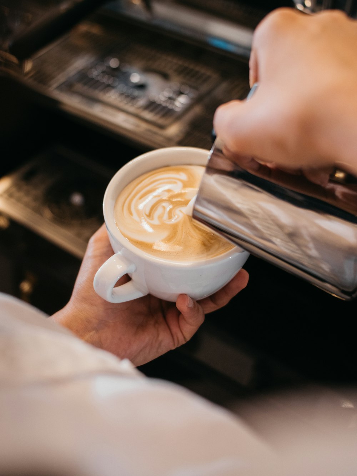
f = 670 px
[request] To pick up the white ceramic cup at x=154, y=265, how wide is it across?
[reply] 9.9 cm
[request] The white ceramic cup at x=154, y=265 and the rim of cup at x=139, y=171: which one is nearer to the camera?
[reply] The white ceramic cup
